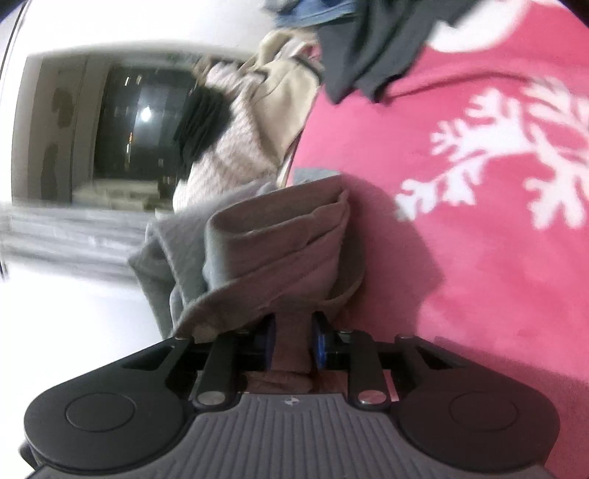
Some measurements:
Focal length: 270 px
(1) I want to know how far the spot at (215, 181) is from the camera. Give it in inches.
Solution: approx. 17.2 in
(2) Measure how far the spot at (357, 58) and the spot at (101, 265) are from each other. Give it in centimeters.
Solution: approx. 205.2 cm
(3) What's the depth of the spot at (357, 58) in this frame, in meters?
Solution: approx. 0.205 m
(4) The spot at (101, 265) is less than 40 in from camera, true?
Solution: no
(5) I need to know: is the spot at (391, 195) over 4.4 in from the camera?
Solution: yes
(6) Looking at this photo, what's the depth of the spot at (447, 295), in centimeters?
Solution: approx. 11.3 cm
